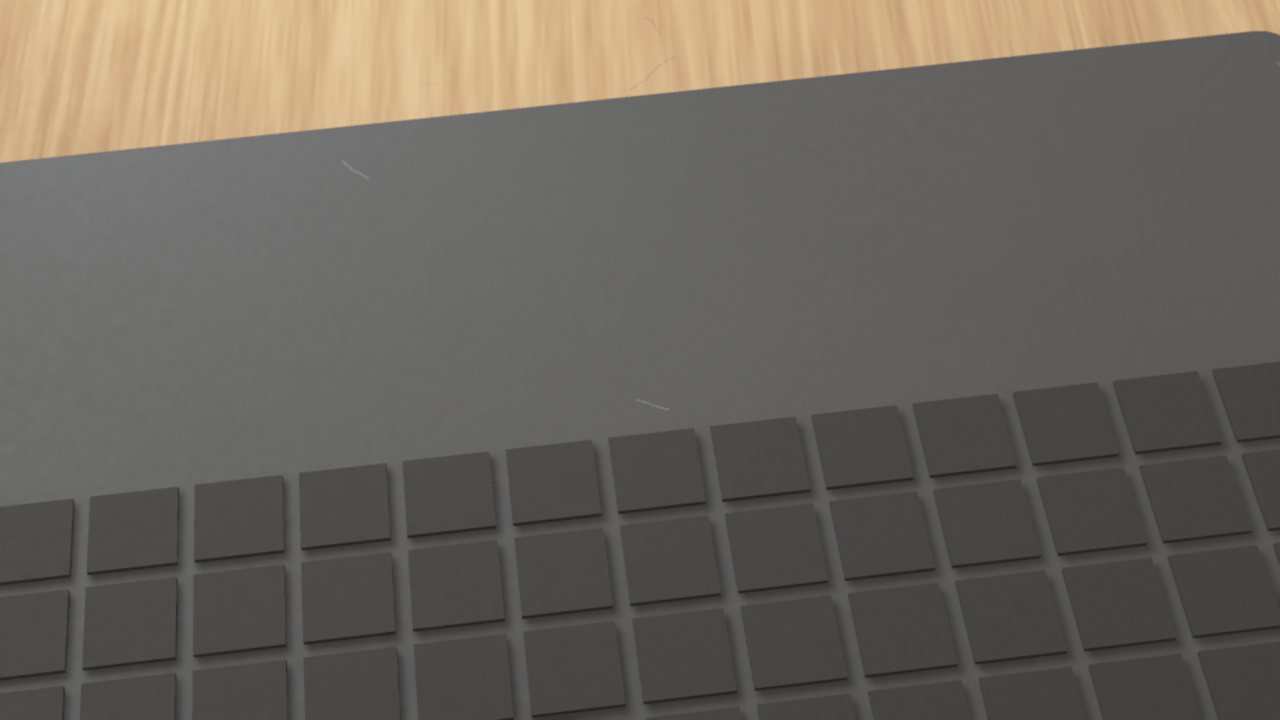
the depth at point (1239, 501)? No need to be exact. Say it as you would aloud.
Thirty-six centimetres
Point (847, 221) — depth? No need to be exact. Say it as you would aloud.
Forty-one centimetres
Tell me the distance between point (1239, 501) and point (1005, 29). No need to be exact. Say it as you would aloud.
Thirteen centimetres
